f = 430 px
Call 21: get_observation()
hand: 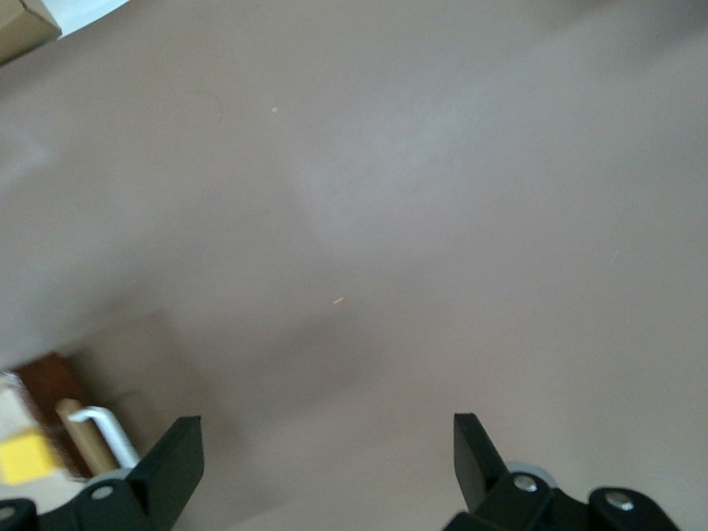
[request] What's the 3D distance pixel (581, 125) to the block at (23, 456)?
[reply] 791 millimetres
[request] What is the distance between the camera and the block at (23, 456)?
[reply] 479 millimetres
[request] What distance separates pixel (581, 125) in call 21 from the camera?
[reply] 568 millimetres
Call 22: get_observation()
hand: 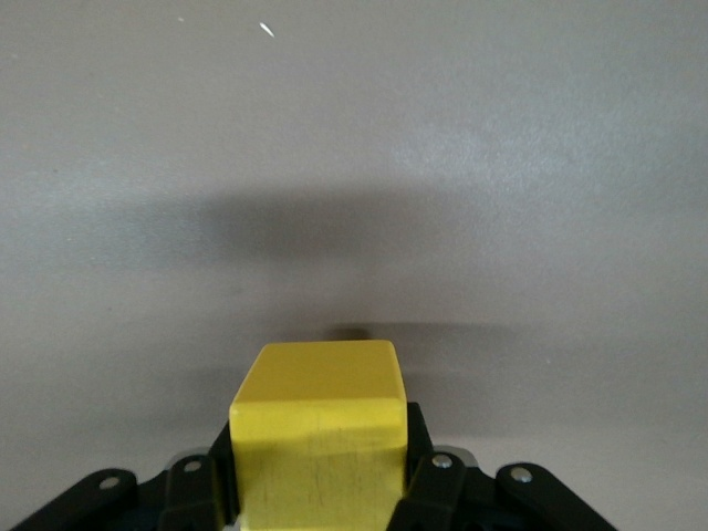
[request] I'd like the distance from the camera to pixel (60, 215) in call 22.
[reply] 196 millimetres
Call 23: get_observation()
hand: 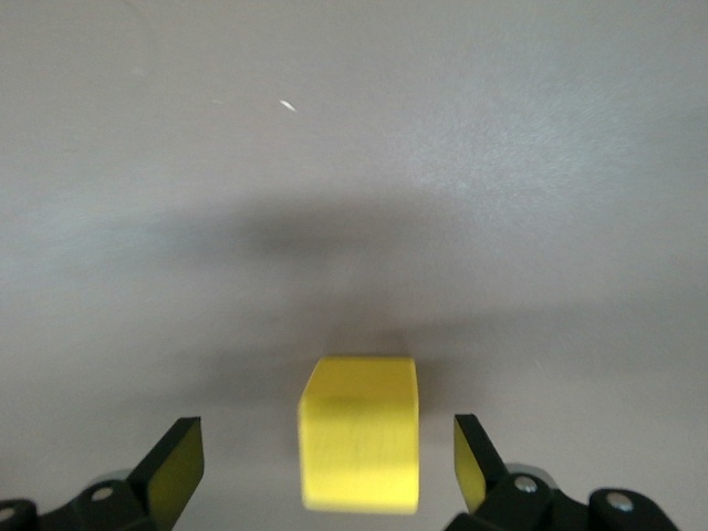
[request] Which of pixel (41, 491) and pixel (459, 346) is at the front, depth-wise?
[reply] pixel (459, 346)
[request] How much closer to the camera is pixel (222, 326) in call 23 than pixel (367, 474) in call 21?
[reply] 402 millimetres
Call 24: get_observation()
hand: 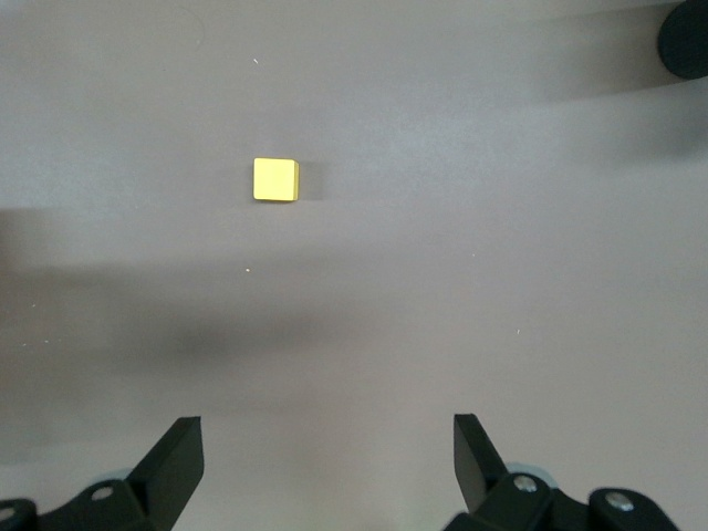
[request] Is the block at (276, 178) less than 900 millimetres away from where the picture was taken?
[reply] yes
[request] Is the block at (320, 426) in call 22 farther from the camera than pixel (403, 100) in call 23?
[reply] no
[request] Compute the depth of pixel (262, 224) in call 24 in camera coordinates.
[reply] 584 millimetres
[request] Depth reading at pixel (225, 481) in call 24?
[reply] 645 millimetres
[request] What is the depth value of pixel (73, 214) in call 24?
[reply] 584 millimetres
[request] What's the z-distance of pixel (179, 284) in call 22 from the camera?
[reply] 195 millimetres
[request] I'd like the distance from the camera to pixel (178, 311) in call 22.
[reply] 197 millimetres
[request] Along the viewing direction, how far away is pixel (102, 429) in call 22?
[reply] 211 millimetres
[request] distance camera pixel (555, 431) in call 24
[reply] 626 millimetres
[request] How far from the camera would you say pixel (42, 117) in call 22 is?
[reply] 190 millimetres
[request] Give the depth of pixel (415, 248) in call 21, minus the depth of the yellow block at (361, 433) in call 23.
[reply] 420 millimetres
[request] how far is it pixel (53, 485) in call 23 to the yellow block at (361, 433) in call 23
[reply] 221 millimetres
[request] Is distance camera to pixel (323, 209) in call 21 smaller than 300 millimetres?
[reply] no
